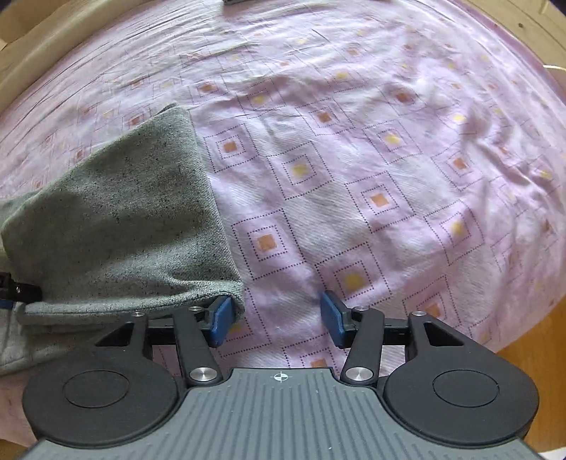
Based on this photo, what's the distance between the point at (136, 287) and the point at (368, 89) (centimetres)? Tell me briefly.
Looks like 24.3cm.
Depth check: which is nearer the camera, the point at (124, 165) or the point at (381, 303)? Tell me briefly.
It's the point at (381, 303).
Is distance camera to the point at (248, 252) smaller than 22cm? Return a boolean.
true
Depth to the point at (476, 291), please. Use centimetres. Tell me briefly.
Approximately 14.2cm.
